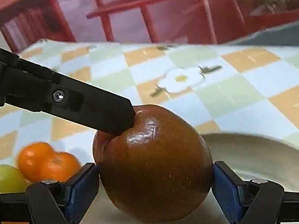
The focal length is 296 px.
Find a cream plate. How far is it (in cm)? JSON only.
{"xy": [283, 158], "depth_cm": 17.6}
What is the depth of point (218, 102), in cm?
28.2
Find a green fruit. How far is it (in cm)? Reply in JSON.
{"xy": [4, 177], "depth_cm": 21.7}
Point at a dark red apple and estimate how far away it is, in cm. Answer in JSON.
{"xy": [152, 165], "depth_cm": 12.0}
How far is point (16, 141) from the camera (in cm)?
33.4
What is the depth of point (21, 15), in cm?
80.4
